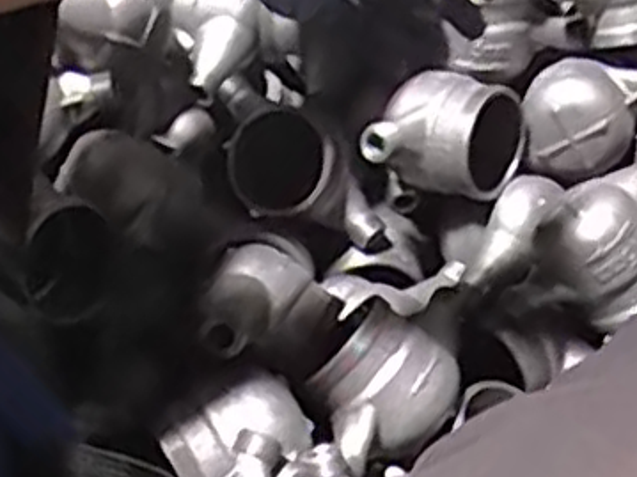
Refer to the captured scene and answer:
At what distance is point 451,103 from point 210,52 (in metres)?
0.197

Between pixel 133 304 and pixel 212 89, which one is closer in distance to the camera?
pixel 133 304

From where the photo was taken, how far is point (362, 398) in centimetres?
63.3

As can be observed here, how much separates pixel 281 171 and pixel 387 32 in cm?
20.6

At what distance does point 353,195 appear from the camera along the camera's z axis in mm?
748

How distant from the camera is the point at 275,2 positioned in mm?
506

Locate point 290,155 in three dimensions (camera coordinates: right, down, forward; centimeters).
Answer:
(-1.9, -5.8, 74.5)

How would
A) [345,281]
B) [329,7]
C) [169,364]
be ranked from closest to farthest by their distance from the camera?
[329,7]
[169,364]
[345,281]

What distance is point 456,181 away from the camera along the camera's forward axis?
0.717 meters

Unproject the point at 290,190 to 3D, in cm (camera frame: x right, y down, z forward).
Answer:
(-1.9, -3.3, 74.3)

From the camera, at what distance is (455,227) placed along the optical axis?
76.0cm

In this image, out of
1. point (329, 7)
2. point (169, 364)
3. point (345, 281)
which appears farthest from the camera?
point (345, 281)

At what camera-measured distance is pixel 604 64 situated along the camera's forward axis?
2.403 feet

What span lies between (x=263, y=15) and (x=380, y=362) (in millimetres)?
305

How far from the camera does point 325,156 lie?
728 mm

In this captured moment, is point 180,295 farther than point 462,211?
No

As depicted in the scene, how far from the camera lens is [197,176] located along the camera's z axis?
0.768 meters

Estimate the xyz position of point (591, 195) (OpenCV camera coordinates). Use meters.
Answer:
(0.175, -0.027, 0.671)

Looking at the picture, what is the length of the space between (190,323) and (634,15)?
0.361 metres

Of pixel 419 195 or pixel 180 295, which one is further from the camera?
pixel 419 195

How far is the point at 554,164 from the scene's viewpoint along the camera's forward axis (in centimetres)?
75.2

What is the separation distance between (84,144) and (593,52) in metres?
0.358

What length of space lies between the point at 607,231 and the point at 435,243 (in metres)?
0.158
